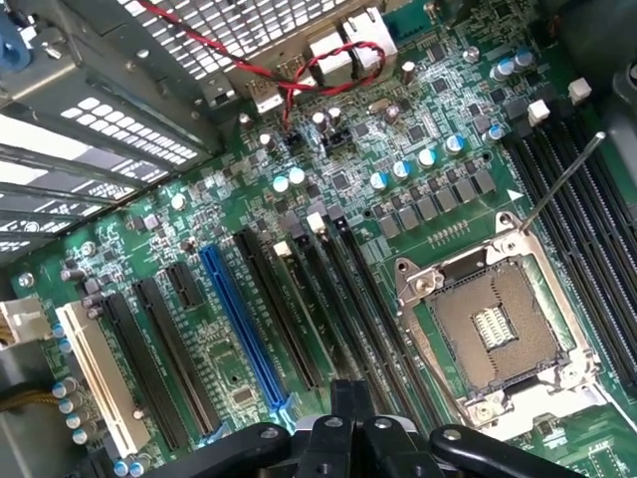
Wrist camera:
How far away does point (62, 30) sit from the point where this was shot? Maybe 10.2 cm.
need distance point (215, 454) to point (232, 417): Around 14.1 cm, point to point.
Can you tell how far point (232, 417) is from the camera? Estimated at 21.3 cm.
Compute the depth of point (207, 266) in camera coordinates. Its depth is about 20.3 cm.
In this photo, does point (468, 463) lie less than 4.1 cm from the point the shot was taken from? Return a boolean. False
